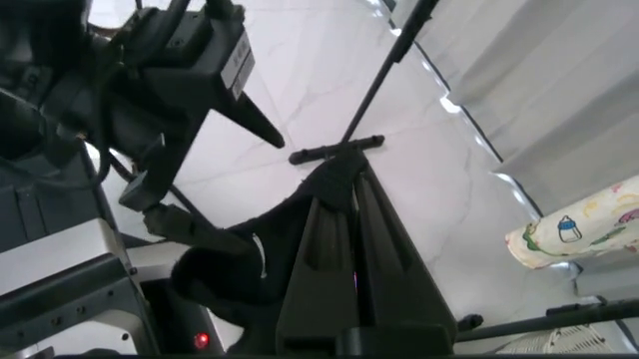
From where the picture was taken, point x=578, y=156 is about 1.216 m away.
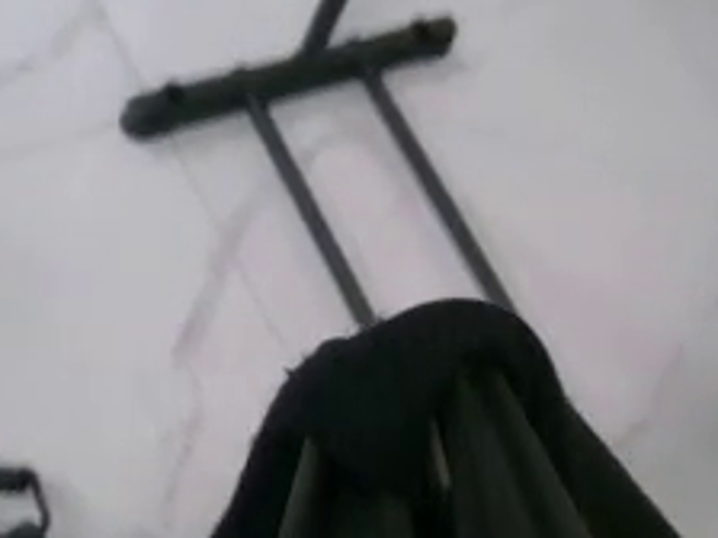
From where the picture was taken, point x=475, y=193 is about 1.184 m away.
